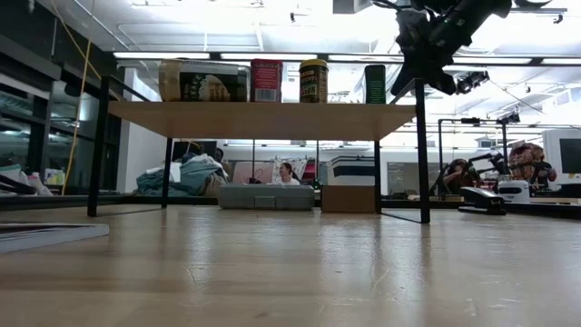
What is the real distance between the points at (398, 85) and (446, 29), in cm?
10.9
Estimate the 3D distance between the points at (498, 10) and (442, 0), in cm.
8.7
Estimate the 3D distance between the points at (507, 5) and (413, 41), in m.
0.139
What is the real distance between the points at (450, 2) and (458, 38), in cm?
7.8
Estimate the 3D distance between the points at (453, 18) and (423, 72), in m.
0.092
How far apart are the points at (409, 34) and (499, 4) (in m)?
0.134
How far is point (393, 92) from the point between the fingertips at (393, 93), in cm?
0.5
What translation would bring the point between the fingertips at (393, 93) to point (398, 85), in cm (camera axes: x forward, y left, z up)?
-1.0, -0.4, 1.0
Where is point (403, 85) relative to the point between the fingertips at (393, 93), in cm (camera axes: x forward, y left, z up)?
-1.6, -1.2, 0.9
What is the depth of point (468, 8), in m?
0.466
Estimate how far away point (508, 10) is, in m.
0.465
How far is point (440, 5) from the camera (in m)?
0.512
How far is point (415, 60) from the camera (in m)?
0.501
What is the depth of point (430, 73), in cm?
49.6
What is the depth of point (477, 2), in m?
0.463
